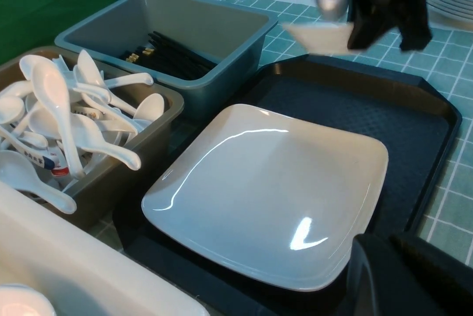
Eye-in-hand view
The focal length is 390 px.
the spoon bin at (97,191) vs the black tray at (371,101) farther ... the black tray
